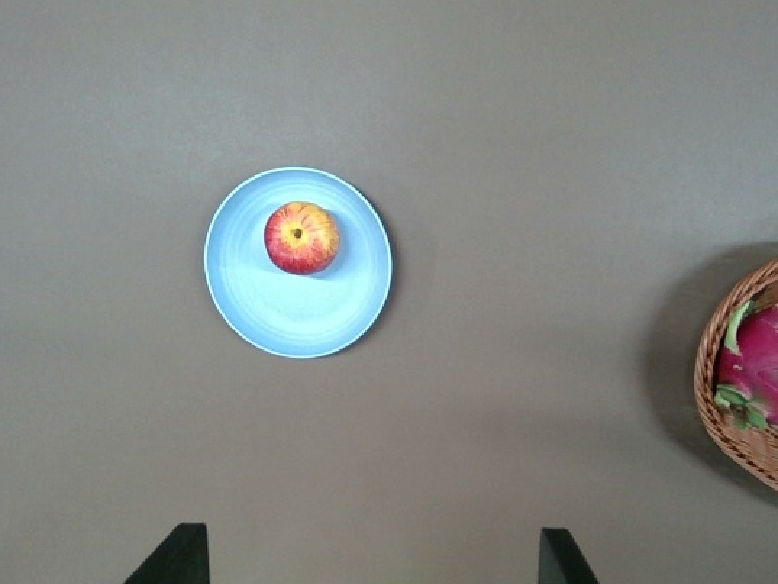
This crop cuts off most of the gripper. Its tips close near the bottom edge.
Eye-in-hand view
**Question:** How much must you move, and which ways, to put your fingers on the apple at pixel [300, 236] (centimetres)? A rough figure will do. Don't use digits.
**Answer:** left: ten centimetres; up: fourteen centimetres; forward: thirty-nine centimetres

